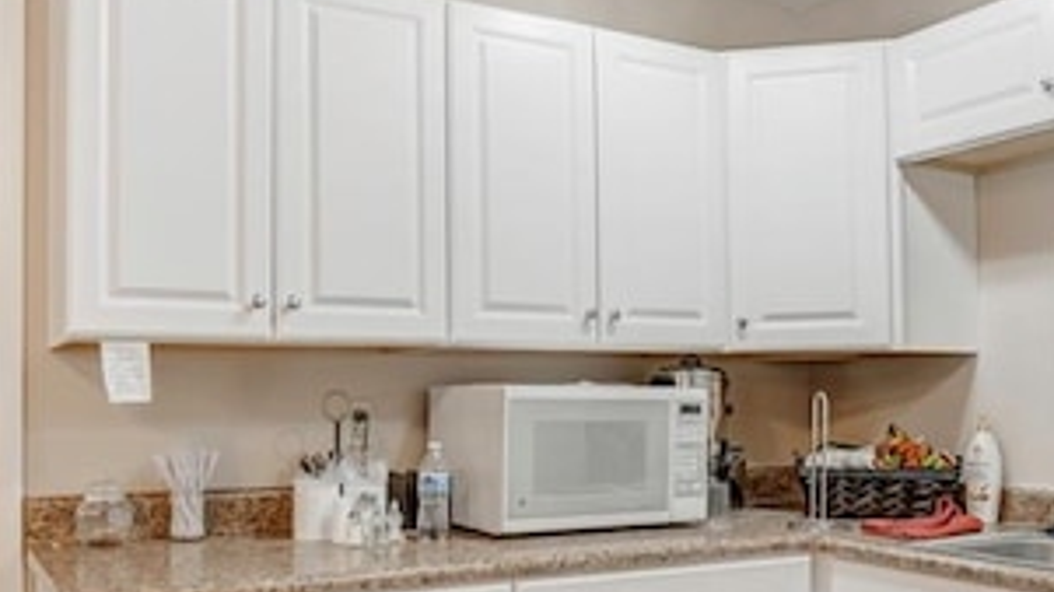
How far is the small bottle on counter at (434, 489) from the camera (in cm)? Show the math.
Edge pixels: (435, 439), (434, 538)
Physical size ~ 23.0 cm
Apparent size = sqrt((435 - 434)**2 + (538 - 439)**2) = 99 px
Focal length ~ 1060 px
Distance = focal length * physical size / apparent size = 1060 * 23.0 / 99 = 246.3 cm
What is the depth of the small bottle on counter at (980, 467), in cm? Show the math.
Edge pixels: (983, 418), (983, 527)
Physical size ~ 27.7 cm
Apparent size = 527 - 418 = 109 px
Distance = focal length * physical size / apparent size = 1060 * 27.7 / 109 = 269.4 cm
